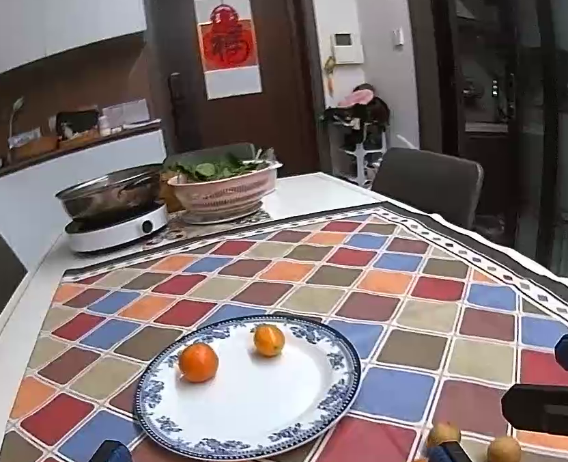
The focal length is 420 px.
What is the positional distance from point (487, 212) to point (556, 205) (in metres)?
0.87

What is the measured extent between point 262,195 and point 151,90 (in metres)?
1.55

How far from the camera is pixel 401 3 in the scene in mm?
1944

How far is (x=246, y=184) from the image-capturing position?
908 mm

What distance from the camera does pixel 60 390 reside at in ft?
1.33

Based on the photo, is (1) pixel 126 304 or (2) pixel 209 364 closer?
(2) pixel 209 364

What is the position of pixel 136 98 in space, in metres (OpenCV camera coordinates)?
(-0.787, -0.765, 2.147)

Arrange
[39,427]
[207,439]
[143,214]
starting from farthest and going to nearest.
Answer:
1. [143,214]
2. [39,427]
3. [207,439]

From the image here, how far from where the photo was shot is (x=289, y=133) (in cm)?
265.8

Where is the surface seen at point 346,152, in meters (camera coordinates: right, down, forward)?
(0.357, -0.468, 2.411)

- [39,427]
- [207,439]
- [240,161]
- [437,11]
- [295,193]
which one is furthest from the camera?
[437,11]

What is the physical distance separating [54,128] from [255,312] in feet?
6.72

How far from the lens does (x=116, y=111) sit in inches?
82.61

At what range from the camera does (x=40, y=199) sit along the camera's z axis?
72.66 inches

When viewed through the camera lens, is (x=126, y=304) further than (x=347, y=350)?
Yes

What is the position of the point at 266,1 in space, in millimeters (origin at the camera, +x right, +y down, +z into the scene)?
(-103, -1489, 2401)

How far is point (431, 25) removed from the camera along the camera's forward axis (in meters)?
1.88

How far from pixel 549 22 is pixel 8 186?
8.023 ft

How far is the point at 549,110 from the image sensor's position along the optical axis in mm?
1340

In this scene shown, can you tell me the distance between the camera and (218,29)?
2.37 meters

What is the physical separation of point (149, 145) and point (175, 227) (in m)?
1.17

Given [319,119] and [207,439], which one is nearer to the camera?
[207,439]

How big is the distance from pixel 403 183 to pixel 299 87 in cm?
177.9
